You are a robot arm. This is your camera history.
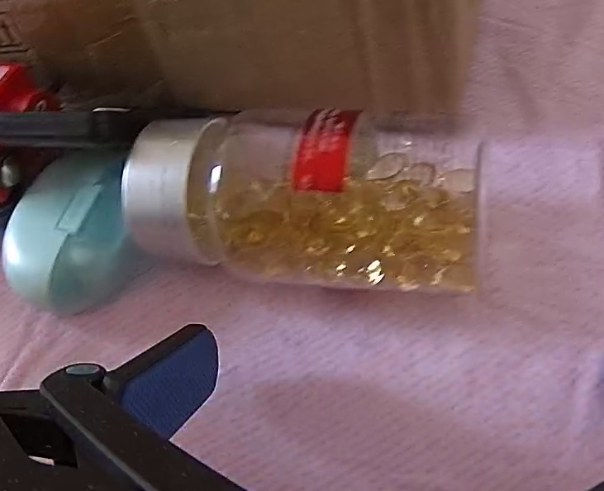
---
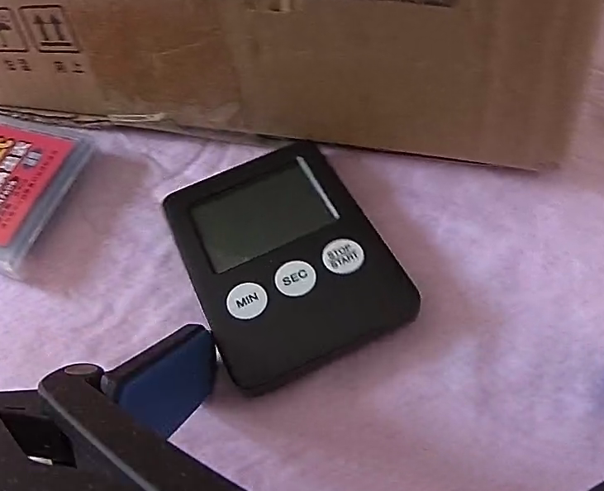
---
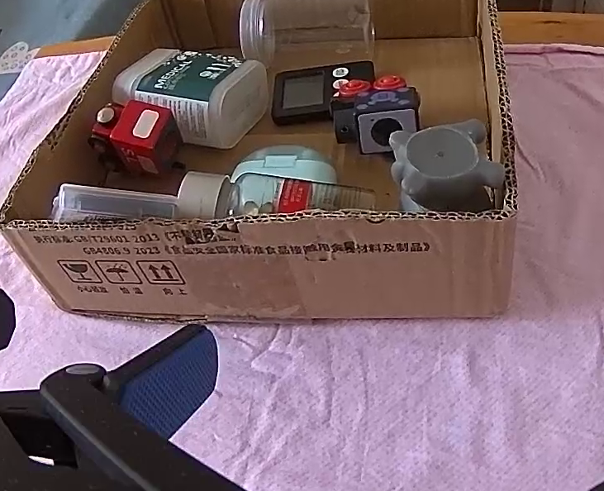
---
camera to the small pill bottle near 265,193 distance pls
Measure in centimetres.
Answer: 28.5
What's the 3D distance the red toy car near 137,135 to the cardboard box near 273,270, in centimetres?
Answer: 12.0
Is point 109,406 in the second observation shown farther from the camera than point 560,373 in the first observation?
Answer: no
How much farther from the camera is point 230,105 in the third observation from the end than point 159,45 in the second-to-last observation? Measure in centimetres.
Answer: 3.1
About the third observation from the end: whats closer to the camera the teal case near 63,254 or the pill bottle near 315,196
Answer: pill bottle
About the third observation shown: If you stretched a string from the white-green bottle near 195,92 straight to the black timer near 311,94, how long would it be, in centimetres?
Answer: 8.2
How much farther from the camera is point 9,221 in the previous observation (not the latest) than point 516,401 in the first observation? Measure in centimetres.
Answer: 3.9
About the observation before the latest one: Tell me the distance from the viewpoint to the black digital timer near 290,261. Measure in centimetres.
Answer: 16.4
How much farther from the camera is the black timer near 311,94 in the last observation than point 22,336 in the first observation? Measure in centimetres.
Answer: 21.0
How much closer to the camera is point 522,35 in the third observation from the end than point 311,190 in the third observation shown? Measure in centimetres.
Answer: 7.4
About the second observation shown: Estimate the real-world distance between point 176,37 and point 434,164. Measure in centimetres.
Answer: 8.7
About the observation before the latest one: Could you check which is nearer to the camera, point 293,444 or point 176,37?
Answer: point 293,444
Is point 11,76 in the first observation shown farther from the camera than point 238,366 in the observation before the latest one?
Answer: yes
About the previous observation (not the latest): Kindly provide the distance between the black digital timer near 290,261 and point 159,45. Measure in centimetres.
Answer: 7.5
